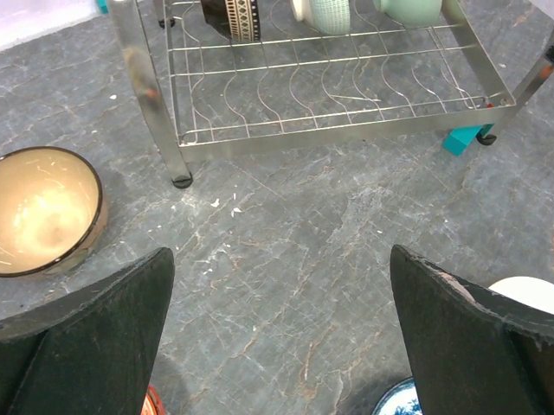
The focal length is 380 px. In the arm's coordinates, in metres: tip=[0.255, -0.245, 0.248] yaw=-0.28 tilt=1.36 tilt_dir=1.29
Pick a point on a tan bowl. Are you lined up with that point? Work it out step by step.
Tan bowl: at (28, 216)
Spot straight below the gripper: (273, 340)
Gap right in the picture ≈ -0.251 m
Gap up in the picture ≈ 0.116 m
Picture right, in the arm's axes = (cos(yaw), sin(yaw)) = (cos(-0.28), sin(-0.28)) = (0.961, -0.276)
Picture up, in the arm's axes = (-sin(yaw), cos(yaw)) = (0.276, 0.961)
Move = gap right × picture right + gap up × picture up = -0.251 × (0.961, -0.276) + 0.116 × (0.276, 0.961) = (-0.209, 0.181) m
New position = tip + move = (0.255, -0.245) + (-0.209, 0.181) = (0.046, -0.064) m
Distance to move = √((-0.209)² + 0.181²) = 0.276 m
Lined up (within 0.02 m)? 0.276 ≥ 0.02, so no
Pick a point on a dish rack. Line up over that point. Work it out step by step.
Dish rack: at (305, 88)
Spot straight below the gripper: (273, 340)
Gap right in the picture ≈ 0.039 m
Gap up in the picture ≈ 0.315 m
Picture right, in the arm's axes = (cos(yaw), sin(yaw)) = (cos(-0.28), sin(-0.28)) = (0.961, -0.276)
Picture up, in the arm's axes = (-sin(yaw), cos(yaw)) = (0.276, 0.961)
Move = gap right × picture right + gap up × picture up = 0.039 × (0.961, -0.276) + 0.315 × (0.276, 0.961) = (0.124, 0.292) m
New position = tip + move = (0.255, -0.245) + (0.124, 0.292) = (0.379, 0.047) m
Distance to move = √(0.124² + 0.292²) = 0.317 m
Lined up before the move (within 0.02 m)? 0.317 ≥ 0.02, so no
